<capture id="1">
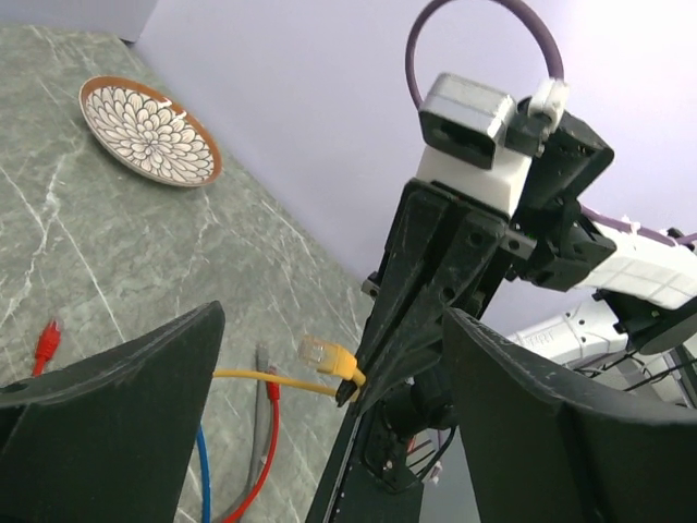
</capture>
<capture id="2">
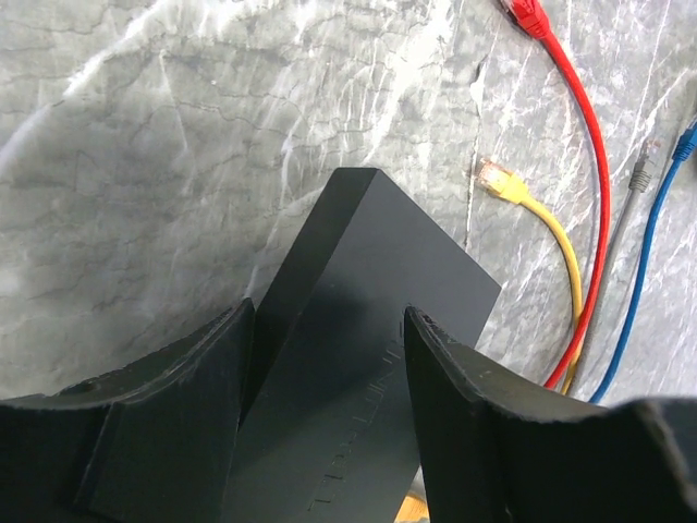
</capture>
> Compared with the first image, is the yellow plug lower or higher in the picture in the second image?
Higher
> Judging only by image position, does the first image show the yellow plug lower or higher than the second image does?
Lower
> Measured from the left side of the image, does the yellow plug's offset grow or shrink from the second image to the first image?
Shrink
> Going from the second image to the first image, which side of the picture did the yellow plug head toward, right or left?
Left
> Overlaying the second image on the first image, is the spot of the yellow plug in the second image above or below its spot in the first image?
Above
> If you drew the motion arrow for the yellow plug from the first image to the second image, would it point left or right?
Right
